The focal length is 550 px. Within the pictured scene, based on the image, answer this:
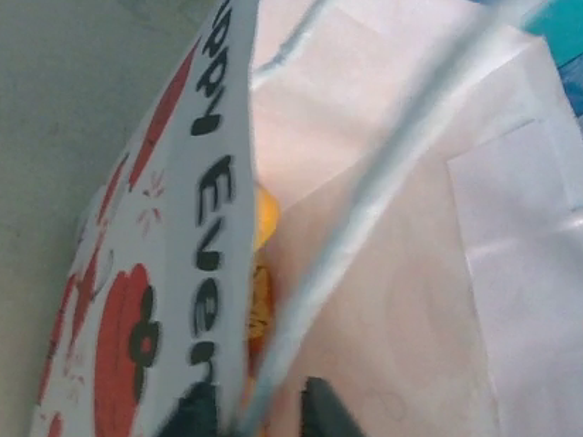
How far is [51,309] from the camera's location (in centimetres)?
32.6

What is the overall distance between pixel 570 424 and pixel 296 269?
16.0cm

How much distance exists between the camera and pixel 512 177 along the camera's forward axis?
193 mm

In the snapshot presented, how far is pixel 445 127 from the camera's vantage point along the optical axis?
21.5 cm

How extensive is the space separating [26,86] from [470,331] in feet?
1.06

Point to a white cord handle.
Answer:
[412, 130]

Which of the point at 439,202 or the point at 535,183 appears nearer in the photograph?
the point at 535,183

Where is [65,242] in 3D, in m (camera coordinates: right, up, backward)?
(-0.145, -0.015, -0.345)

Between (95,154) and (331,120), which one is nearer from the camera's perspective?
(331,120)

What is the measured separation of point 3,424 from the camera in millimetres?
292

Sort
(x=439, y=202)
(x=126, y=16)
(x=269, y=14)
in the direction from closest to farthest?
(x=269, y=14)
(x=439, y=202)
(x=126, y=16)

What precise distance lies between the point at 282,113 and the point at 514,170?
95 millimetres

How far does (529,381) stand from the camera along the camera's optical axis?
0.576 feet

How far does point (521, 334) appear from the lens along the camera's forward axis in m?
0.18

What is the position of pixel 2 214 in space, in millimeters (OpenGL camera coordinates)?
(-178, 3, -328)

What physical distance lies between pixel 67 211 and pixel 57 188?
17 mm

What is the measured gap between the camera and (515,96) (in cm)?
19.9

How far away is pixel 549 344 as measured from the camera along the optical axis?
17.4cm
